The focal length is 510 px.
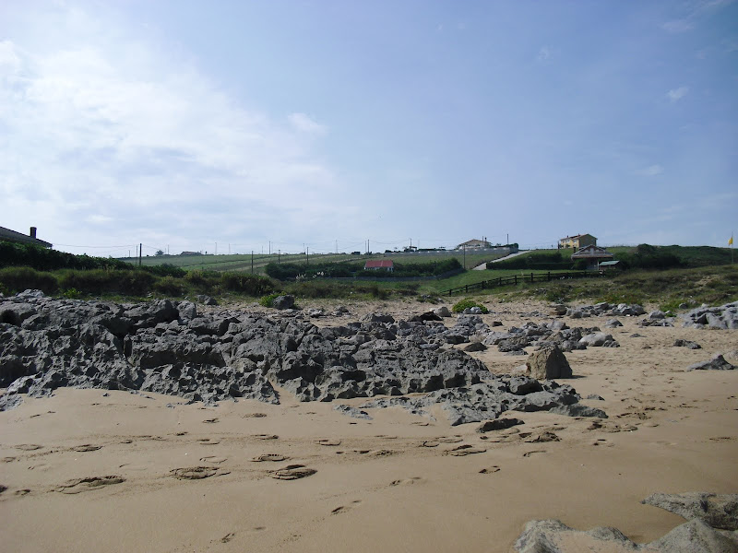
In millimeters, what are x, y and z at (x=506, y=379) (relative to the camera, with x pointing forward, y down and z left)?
(7172, 1446, -1938)

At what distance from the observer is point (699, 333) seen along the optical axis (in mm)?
13055

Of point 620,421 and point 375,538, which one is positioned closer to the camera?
point 375,538

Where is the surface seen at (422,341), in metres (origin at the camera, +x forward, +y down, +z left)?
(12.20, 1.56, -1.29)

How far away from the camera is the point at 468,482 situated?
3.90 m

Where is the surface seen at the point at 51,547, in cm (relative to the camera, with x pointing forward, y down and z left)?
(301, 159, 187)

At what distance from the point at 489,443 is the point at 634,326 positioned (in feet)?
42.8

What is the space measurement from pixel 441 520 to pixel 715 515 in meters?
1.86

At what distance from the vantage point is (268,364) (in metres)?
7.36

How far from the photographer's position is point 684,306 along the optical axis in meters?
20.9

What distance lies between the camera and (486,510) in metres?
3.43

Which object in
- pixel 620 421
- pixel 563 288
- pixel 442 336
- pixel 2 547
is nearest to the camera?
pixel 2 547

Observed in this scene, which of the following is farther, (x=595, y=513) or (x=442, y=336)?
(x=442, y=336)

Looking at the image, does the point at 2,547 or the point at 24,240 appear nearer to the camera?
the point at 2,547

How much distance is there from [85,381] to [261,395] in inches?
94.4

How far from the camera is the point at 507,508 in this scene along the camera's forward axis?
3457mm

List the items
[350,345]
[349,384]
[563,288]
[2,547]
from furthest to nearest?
[563,288] → [350,345] → [349,384] → [2,547]

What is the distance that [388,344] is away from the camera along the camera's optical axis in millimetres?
9055

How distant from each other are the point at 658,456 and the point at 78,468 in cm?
493

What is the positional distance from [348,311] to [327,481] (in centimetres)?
2024

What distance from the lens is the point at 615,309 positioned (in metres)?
21.5

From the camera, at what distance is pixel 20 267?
878 inches

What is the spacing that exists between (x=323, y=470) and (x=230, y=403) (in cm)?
242
